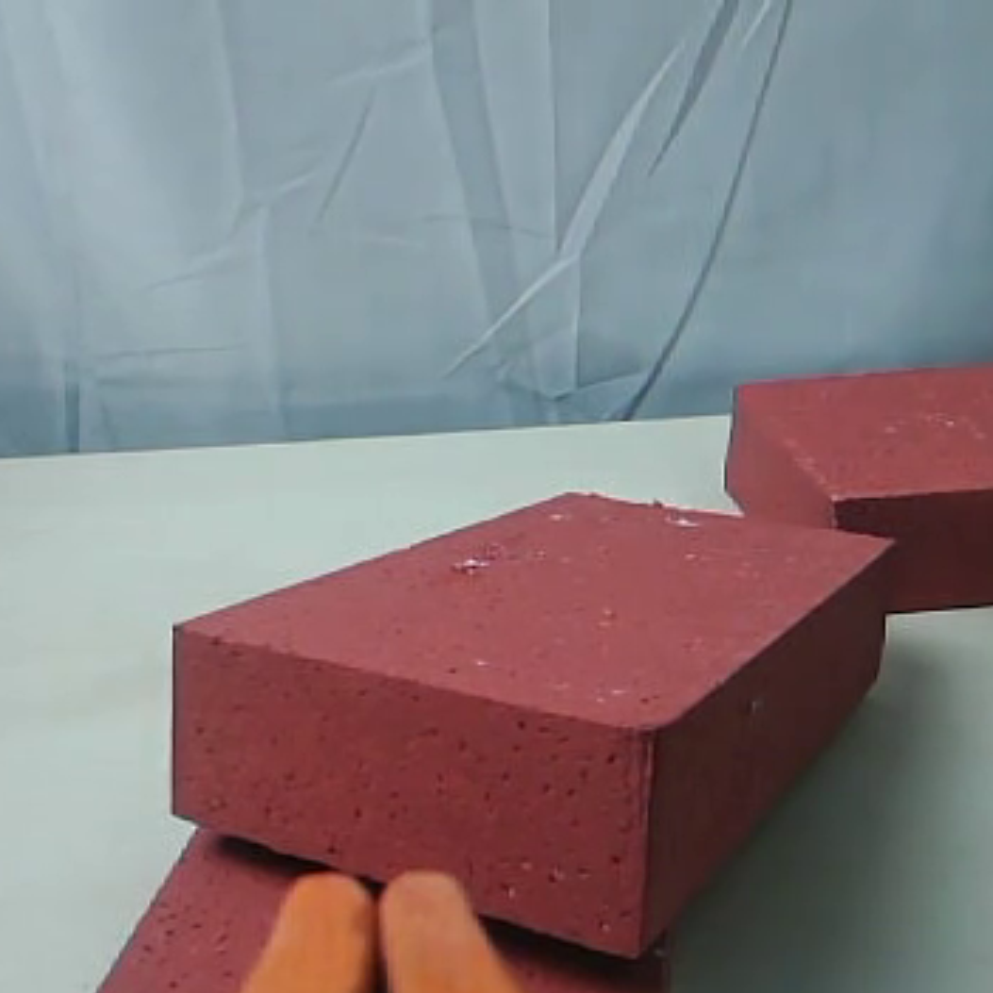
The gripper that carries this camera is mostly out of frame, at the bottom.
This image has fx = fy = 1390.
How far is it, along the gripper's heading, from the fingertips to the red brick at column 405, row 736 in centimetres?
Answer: Approx. 17.3 cm.
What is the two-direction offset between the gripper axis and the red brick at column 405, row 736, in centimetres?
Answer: 0.8 cm right and 5.9 cm down.
